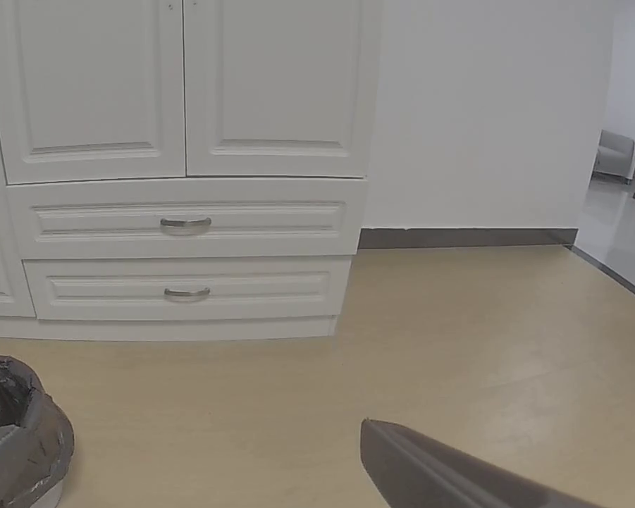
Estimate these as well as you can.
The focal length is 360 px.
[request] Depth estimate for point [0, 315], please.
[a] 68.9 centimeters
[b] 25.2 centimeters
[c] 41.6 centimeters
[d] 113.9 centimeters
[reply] a
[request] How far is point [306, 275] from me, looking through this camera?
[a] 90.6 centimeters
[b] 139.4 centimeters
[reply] a
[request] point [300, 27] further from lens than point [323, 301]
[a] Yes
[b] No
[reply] b
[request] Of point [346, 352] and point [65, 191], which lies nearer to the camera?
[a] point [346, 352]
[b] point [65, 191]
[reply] b
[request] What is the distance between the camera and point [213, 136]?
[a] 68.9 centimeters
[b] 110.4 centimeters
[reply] a
